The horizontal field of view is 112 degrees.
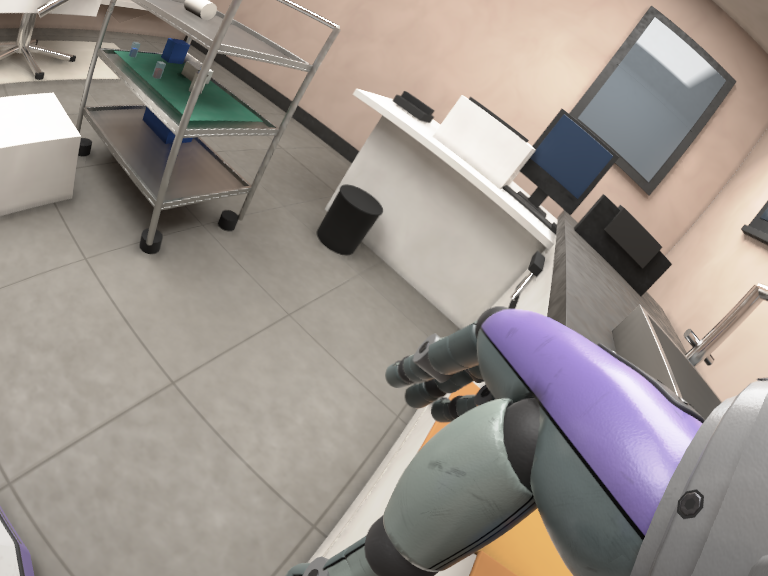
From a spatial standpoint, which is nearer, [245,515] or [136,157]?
[245,515]

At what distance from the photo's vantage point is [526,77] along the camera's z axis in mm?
2485

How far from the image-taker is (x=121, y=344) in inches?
40.50

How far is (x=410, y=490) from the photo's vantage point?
0.268ft

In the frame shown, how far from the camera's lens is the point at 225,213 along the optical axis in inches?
67.19

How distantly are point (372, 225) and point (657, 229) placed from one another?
2.113 metres

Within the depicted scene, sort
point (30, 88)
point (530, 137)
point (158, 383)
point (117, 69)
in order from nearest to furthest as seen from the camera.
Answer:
point (158, 383)
point (117, 69)
point (30, 88)
point (530, 137)

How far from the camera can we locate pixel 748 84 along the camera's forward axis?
5.568 feet

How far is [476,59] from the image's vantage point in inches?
102.05

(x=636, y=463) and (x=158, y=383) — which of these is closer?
(x=636, y=463)

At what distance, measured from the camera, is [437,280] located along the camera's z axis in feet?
7.294

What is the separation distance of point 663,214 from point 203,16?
3.061m

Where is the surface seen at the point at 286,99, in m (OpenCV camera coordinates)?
(-0.932, -1.802, 3.377)

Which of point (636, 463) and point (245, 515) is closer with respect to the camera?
point (636, 463)

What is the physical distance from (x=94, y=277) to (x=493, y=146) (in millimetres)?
1876

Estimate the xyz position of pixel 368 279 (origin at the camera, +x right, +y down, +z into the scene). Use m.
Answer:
(-0.083, -0.045, 2.095)

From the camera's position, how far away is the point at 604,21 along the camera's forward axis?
2073 mm

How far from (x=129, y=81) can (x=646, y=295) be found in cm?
260.7

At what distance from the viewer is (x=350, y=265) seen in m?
2.097

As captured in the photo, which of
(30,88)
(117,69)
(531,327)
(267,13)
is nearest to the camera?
(531,327)

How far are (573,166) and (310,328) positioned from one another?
163.7 cm

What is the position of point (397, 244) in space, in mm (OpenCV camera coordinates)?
(78, -252, 2263)

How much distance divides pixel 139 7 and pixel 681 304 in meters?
5.180
